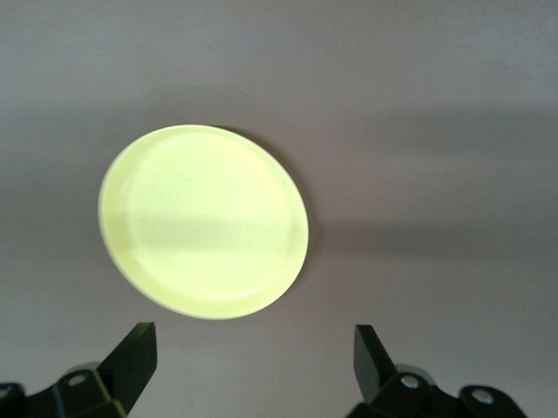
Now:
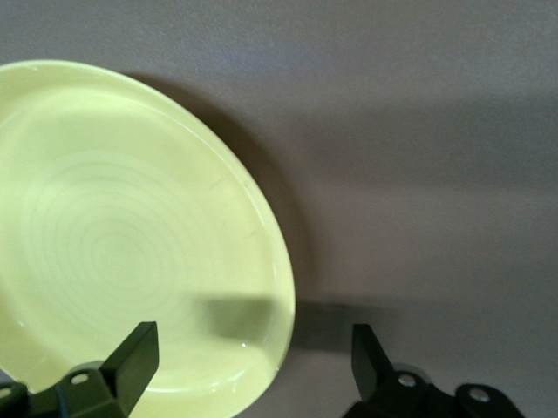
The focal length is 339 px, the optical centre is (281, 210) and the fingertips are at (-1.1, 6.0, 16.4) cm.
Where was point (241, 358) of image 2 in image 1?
[283, 263]
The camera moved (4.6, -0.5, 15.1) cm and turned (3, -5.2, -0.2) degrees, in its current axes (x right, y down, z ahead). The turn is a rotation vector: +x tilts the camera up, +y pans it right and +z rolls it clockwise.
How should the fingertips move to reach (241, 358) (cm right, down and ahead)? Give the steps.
In image 1: (283, 263)
Lens distortion: small
Without the rotation = (283, 263) rotated by (-3, 5.2, 0.2) degrees = (314, 282)
Parallax in y = 282 − 358 = -76 px
Pixels from centre = 282 − 210 = 72 px
Depth = (focal length × move down − pixels from centre × move ahead) / parallax = (339 × (-0.5) − 72 × 15.1) / (-76) = (-169.5 − 1087.2) / (-76) = -1256.7 / (-76) = 16.5 cm
Right of the camera = (x − centre x) × depth / focal length = (241 − 281) × 16.5 / 339 = -1.9 cm
Down from the camera = (y − centre y) × depth / focal length = (358 − 210) × 16.5 / 339 = 7.2 cm
Offset = (right, down, depth) − fingertips = (-1.9, 7.2, 16.5) − (-1.1, 6.0, 16.4) = (-0.8, 1.2, 0.1) cm
Between the fingers? maybe
